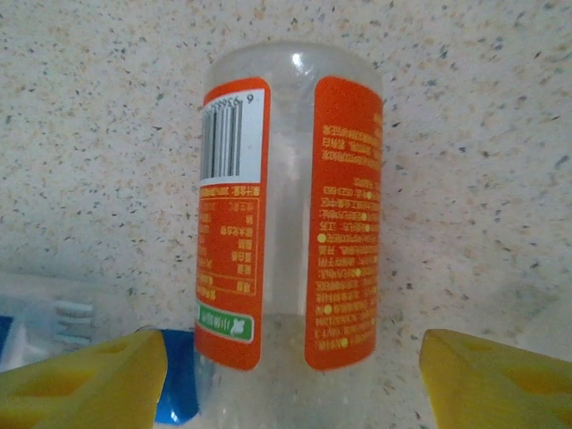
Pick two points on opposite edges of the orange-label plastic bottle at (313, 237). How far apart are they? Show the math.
Physical size ≈ 5.2 cm
Edge pixels: (198, 234), (379, 239)
Size in pixels = √((379 − 198)² + (239 − 234)²) = 181 px
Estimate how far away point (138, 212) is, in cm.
16.8
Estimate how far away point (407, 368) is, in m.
0.133
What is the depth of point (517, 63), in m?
0.139
